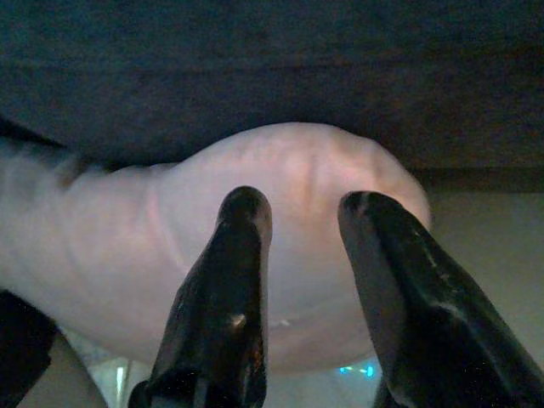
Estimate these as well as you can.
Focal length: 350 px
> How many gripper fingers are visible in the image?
Two gripper fingers are visible.
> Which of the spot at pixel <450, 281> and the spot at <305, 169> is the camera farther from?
spot at <305, 169>
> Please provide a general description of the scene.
A large, pale pinkish object with a rounded, ridged end lies across the view, in front of a dark surface. Black gripper fingers extend upward from the bottom of the image in front of it. A light-coloured surface is visible at the right, and small blue-green spots of light appear near the bottom.
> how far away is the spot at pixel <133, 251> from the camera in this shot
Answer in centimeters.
19.9
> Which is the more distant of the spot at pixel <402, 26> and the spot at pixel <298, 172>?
spot at pixel <298, 172>
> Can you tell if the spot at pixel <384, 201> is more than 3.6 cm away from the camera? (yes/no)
yes
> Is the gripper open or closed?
The gripper is open.
